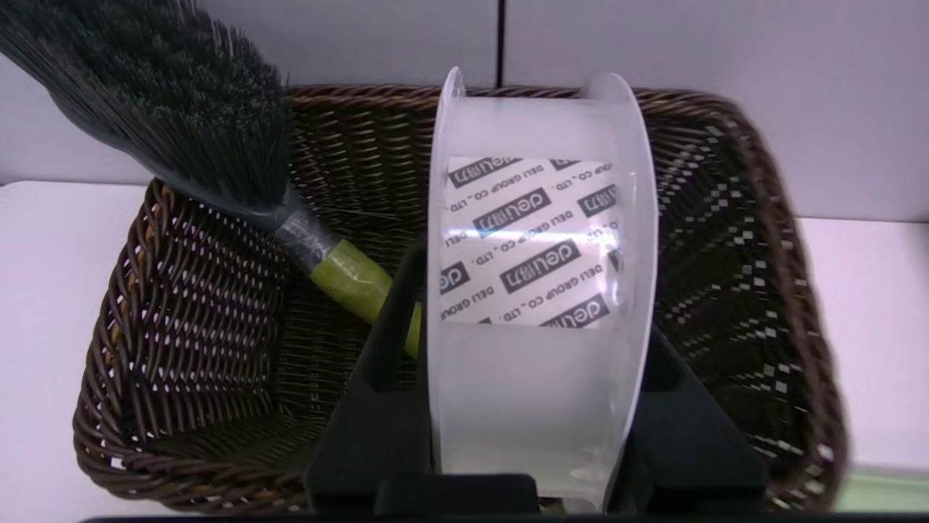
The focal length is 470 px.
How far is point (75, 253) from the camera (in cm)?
33.6
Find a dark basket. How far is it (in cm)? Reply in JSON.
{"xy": [223, 349], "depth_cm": 25.3}
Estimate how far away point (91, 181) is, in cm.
36.5
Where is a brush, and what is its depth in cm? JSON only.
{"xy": [156, 77], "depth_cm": 17.5}
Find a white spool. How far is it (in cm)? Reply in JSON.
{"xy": [533, 382], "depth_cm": 7.6}
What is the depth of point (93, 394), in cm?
19.0
